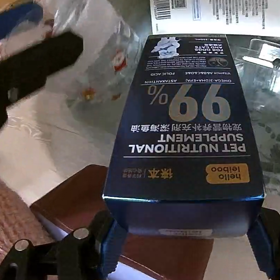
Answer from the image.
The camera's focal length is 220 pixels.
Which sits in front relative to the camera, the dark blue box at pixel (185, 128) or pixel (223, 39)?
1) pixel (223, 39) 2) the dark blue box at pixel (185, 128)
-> 2
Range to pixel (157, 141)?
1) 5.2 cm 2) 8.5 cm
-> 2
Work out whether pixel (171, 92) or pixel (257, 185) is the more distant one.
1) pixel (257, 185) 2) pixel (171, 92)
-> 2
